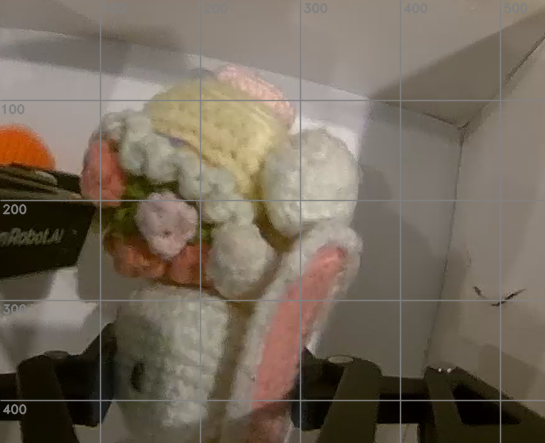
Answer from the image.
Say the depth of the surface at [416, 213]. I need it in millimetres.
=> 200
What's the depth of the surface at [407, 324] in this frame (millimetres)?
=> 192
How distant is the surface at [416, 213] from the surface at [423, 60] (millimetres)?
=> 66
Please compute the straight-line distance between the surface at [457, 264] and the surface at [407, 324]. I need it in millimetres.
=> 34
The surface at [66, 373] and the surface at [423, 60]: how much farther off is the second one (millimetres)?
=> 90
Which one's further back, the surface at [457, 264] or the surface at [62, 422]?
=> surface at [457, 264]
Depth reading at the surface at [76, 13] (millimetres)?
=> 189
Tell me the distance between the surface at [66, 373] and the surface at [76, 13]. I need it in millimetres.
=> 170
